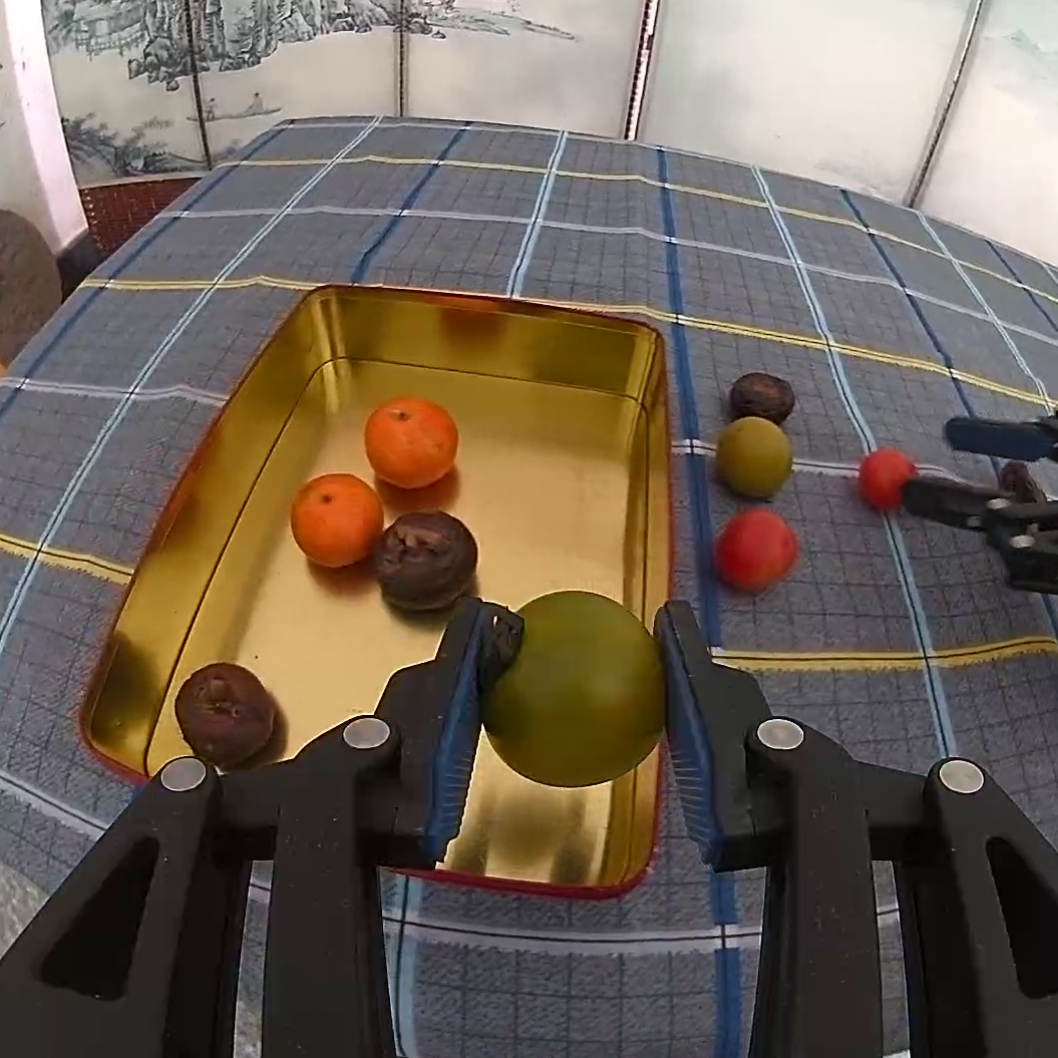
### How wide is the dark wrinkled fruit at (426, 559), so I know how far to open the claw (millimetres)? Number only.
39

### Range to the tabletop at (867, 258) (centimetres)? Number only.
47.9

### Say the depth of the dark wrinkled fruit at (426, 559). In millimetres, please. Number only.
216

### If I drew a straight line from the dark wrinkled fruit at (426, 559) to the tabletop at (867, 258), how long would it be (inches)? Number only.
18.2

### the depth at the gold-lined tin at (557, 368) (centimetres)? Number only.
30.7

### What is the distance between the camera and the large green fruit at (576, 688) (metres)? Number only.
0.096

